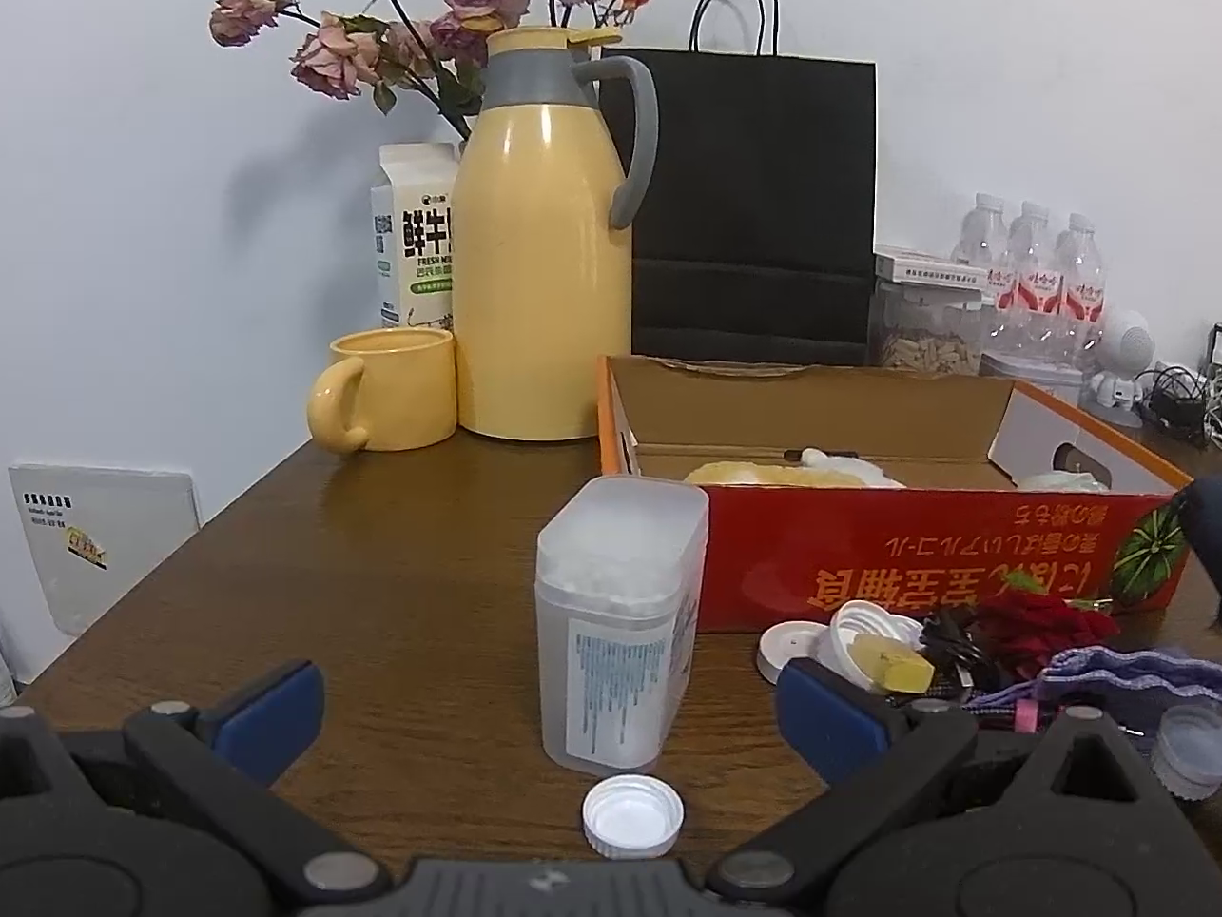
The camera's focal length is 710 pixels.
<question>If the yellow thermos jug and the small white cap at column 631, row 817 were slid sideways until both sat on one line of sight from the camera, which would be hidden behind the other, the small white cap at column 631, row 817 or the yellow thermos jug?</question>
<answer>the yellow thermos jug</answer>
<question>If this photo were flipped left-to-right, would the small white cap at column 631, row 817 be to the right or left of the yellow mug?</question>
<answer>left</answer>
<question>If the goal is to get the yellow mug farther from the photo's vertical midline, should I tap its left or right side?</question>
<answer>right</answer>
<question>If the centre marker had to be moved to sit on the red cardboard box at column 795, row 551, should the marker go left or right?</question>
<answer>right</answer>
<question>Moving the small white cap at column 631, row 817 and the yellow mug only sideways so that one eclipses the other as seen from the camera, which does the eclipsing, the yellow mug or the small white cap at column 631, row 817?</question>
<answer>the small white cap</answer>
